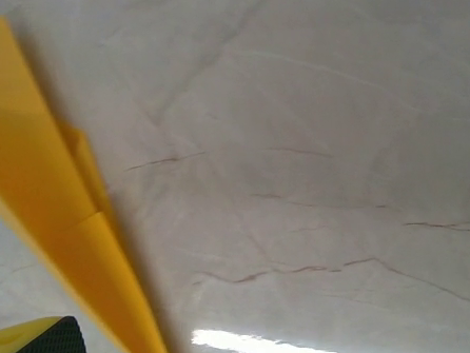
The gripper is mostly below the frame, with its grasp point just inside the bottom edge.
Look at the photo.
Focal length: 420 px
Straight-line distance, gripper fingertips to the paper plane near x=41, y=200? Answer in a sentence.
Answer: It's 143 millimeters.
